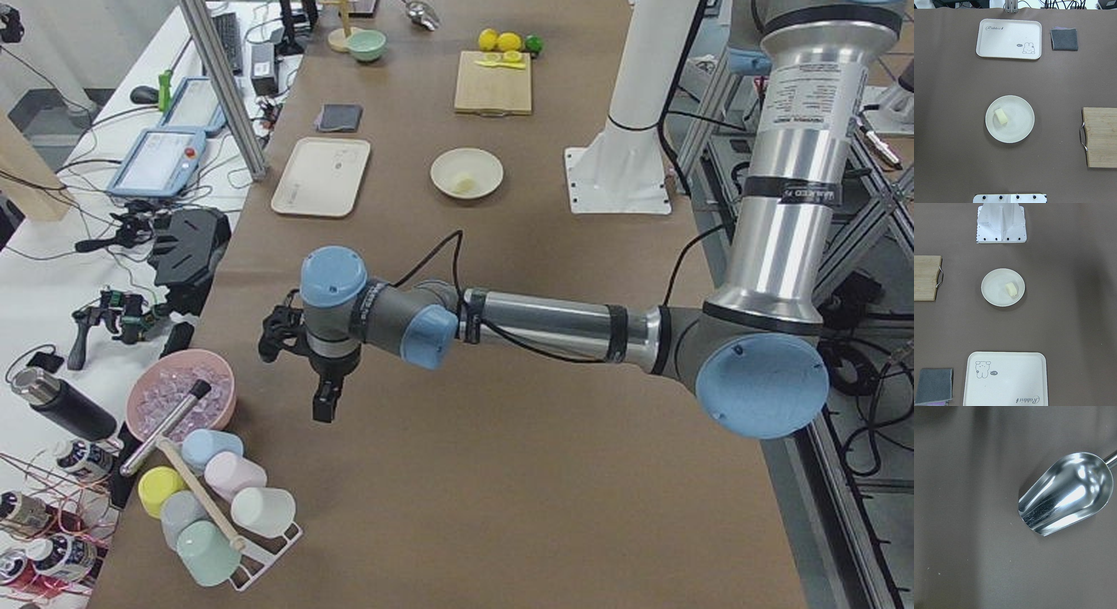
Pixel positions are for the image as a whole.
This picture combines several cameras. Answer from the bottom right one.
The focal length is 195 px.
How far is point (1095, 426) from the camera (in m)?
0.318
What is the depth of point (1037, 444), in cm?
31.5
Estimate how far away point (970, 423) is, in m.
0.305
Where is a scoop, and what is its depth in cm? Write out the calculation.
Position in the image: (1068, 499)
Endpoints: (1080, 452), (1105, 504)
Apparent size = sqrt((1105 - 1080)**2 + (504 - 452)**2) = 58 px
True size ~ 8.5 cm
Distance from the camera = focal length * true size / apparent size = 195 * 8.5 / 58 = 28.6 cm
